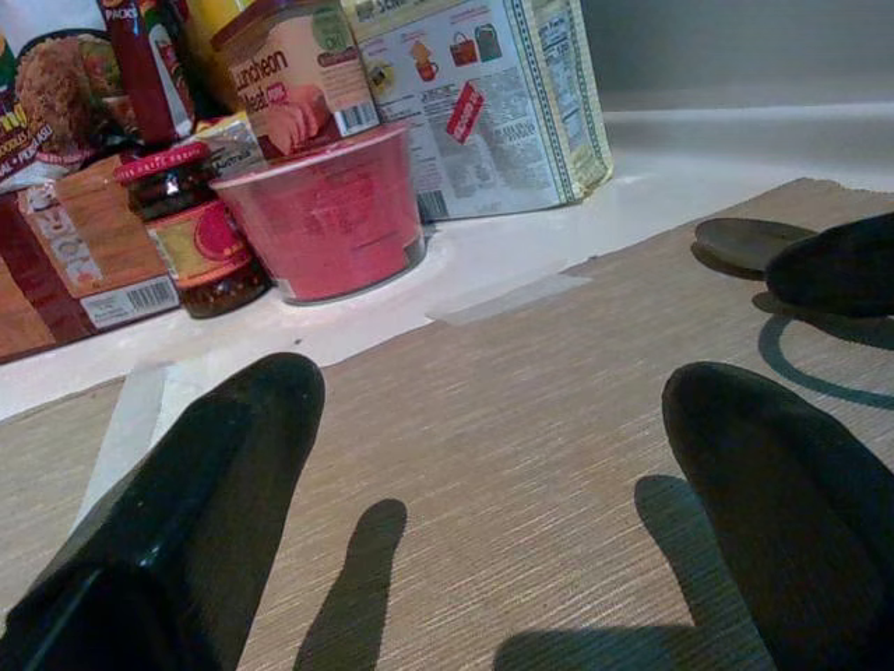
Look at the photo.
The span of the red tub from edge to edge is 104 millimetres.
